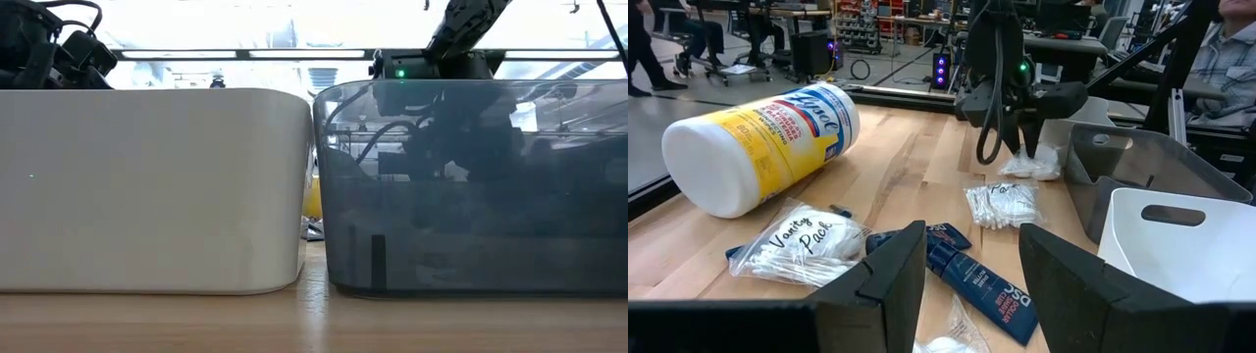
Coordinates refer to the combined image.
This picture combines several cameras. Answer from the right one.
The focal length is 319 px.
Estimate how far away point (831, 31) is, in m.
3.658
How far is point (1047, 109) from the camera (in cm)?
39.4
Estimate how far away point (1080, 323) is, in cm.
6.8
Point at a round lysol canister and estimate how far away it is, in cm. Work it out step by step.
Position in the image: (760, 142)
Endpoints: (752, 102), (776, 193)
Size in the image = sqrt((776 - 752)^2 + (193 - 102)^2) = 94 px
Actual size: about 10.1 cm
Distance = focal length * actual size / size in the image = 319 * 10.1 / 94 = 34.3 cm
